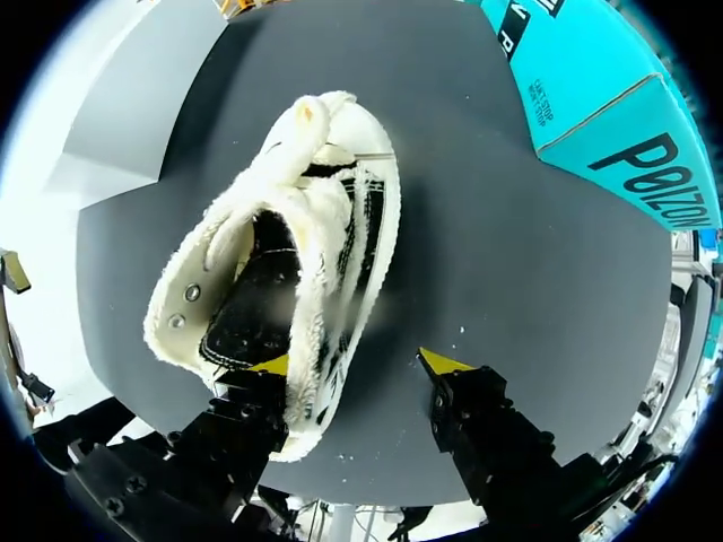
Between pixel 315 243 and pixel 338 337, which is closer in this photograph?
pixel 315 243

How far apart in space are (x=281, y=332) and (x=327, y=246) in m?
0.044

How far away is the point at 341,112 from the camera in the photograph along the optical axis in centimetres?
10.9

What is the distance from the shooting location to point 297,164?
0.281ft

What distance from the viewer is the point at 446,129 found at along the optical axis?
160 millimetres

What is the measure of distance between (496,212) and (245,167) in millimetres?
207

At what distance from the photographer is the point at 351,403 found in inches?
6.77

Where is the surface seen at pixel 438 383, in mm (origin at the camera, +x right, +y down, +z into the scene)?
(30, 45, 83)

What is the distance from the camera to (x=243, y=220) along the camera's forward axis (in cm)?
8.9

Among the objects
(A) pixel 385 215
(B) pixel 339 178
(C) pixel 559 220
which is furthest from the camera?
(C) pixel 559 220

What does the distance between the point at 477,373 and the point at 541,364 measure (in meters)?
0.143

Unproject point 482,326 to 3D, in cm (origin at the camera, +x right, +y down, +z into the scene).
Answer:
(9.1, 4.5, 16.3)

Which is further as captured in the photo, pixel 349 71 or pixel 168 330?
pixel 349 71

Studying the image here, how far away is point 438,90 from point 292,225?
184 millimetres

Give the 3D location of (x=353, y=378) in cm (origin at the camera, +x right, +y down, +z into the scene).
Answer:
(-0.8, 8.5, 17.1)

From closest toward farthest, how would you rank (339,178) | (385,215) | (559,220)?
(339,178) → (385,215) → (559,220)

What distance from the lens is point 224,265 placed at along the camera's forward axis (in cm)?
10.1

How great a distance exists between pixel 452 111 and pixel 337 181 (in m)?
0.140

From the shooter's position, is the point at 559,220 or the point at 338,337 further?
the point at 559,220

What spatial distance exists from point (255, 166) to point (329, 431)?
208 mm

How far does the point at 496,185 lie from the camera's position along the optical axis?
15.8cm

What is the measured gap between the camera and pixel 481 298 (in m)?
0.162

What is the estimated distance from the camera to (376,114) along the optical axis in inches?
6.45
